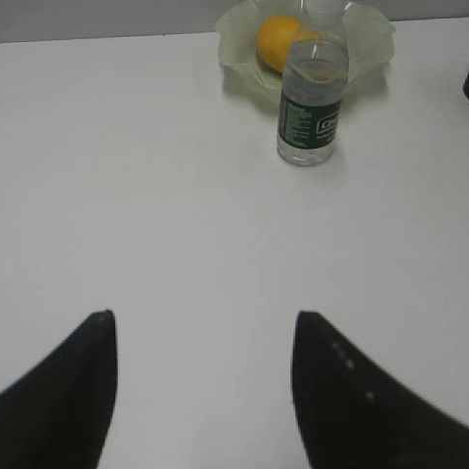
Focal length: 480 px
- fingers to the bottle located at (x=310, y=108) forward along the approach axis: 353 millimeters.
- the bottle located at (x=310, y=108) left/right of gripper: Right.
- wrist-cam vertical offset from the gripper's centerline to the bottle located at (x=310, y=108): Up by 7 millimeters.
